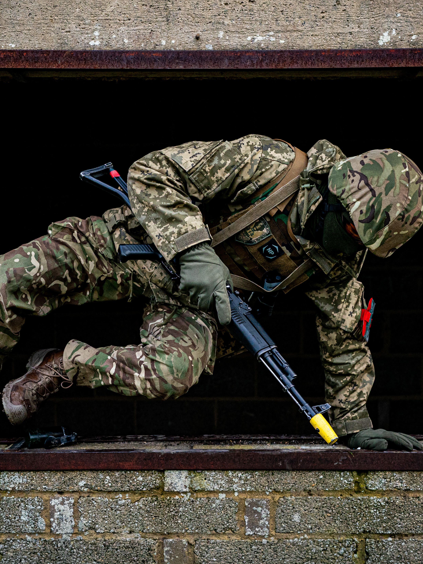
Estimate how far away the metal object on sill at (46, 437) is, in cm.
251.4
